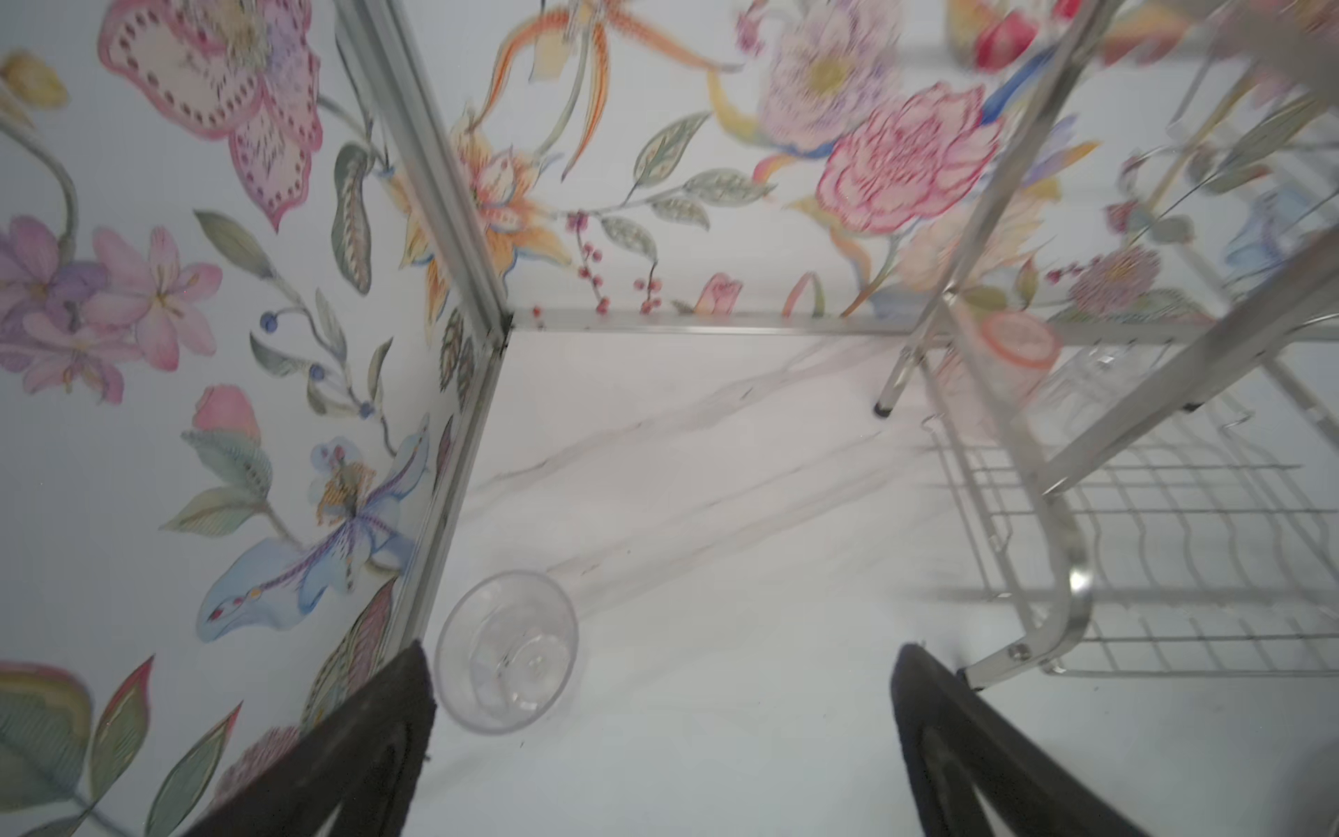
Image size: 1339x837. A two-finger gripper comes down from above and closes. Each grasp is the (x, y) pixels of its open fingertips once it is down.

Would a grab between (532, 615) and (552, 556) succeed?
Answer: Yes

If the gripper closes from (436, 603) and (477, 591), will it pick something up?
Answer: No

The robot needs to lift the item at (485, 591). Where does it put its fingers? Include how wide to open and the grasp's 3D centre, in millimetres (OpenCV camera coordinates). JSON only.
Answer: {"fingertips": [[432, 648], [479, 647]], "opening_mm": 36, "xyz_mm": [-156, 170, 354]}

